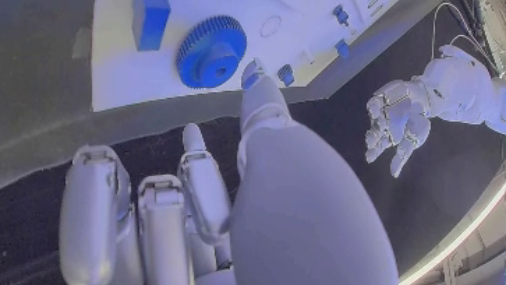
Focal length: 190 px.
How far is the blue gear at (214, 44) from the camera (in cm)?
13.4
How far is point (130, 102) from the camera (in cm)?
14.5
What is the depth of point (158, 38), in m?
0.08
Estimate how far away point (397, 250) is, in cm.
92.8
